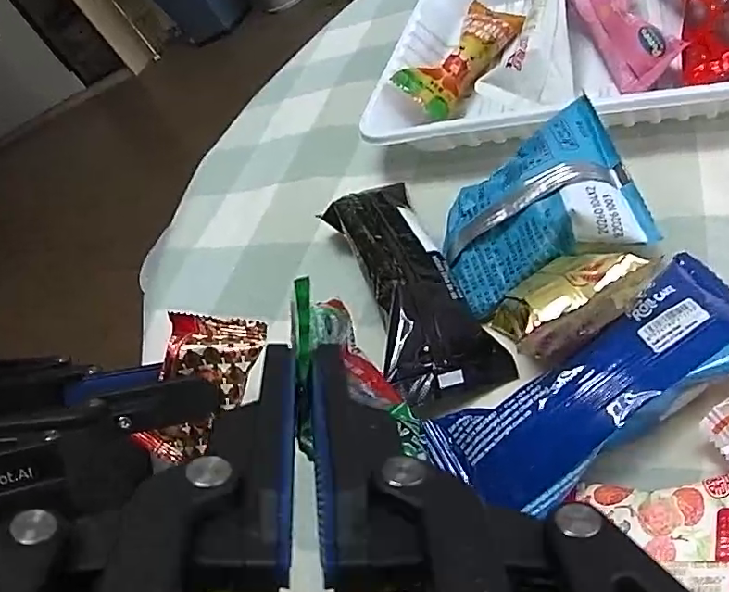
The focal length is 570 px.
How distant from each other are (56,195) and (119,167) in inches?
19.20

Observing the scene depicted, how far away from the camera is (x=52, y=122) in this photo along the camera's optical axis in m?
3.292

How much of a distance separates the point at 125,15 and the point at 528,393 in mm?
3191

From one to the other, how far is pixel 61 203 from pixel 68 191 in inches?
3.51

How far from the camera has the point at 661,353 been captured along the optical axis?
15.7cm

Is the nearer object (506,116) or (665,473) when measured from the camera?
(665,473)

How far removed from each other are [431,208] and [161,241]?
229 millimetres

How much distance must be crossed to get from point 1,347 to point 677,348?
2092 millimetres

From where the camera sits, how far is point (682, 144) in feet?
0.770

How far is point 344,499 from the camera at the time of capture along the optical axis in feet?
0.262

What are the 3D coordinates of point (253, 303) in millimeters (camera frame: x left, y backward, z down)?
(63, -319, 5)

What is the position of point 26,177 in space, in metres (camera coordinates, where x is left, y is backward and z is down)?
(1.948, -2.810, -0.643)

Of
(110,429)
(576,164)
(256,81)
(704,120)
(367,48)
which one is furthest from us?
(256,81)

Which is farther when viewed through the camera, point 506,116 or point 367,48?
point 367,48

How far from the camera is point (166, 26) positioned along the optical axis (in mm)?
2683

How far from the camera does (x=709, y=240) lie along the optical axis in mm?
202

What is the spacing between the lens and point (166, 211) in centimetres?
164.7

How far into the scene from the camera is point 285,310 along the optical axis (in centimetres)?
30.2

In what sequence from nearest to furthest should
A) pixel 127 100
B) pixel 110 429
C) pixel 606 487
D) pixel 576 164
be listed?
pixel 606 487, pixel 110 429, pixel 576 164, pixel 127 100

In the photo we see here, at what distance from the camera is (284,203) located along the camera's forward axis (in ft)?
1.201

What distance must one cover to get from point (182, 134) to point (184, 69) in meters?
0.691

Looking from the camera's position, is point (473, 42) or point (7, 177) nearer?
point (473, 42)

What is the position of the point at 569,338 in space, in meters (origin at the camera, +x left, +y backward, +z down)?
(-0.063, -0.167, 0.014)
